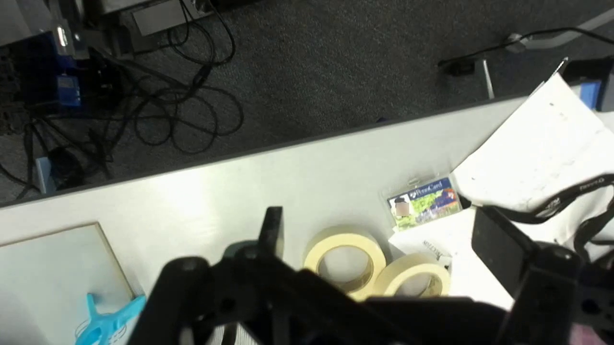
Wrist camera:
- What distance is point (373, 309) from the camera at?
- I'd estimate 3.4 in.
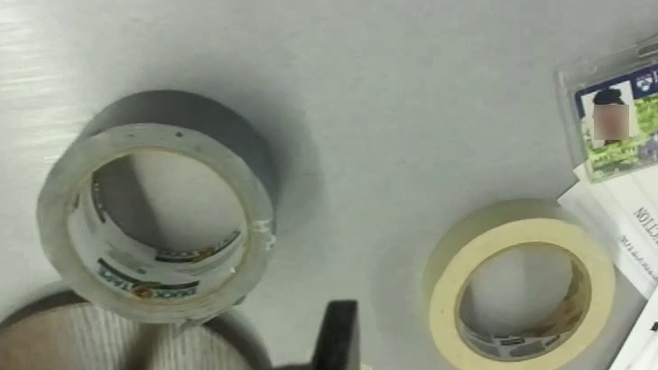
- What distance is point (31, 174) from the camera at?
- I'd estimate 13.8 in.
